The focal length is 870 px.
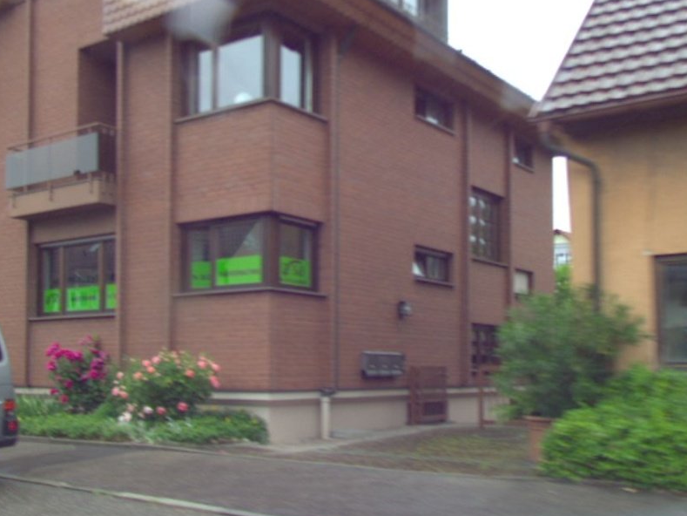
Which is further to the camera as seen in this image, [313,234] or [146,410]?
[313,234]

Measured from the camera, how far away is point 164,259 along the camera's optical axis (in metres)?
14.1

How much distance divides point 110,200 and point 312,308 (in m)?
3.97

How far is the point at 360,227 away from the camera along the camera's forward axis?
14841mm

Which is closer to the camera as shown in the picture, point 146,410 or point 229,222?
point 146,410

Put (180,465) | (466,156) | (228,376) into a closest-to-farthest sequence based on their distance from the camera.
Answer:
(180,465) → (228,376) → (466,156)

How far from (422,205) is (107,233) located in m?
5.86

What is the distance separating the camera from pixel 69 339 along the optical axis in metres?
15.2

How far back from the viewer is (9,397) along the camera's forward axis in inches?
361

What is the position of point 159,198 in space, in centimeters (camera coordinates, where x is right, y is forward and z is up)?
(-302, 1425, 95)

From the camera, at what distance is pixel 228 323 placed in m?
13.2

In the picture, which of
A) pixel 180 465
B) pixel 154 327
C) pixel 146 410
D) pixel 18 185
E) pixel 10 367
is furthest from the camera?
pixel 18 185

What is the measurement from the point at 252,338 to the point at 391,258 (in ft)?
12.2

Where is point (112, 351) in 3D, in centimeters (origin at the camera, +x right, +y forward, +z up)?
(-396, 1461, -155)

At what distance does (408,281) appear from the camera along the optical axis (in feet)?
52.9

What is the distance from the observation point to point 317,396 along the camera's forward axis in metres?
13.6

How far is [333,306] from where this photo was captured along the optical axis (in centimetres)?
1383

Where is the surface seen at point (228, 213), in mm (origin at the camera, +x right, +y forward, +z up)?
(-1776, 13373, 669)

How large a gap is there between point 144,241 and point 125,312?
1220 mm

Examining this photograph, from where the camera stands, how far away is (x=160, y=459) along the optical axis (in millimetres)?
10741

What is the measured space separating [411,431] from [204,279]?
4558 millimetres

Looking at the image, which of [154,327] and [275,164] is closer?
[275,164]

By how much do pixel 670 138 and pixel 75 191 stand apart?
9.47 metres
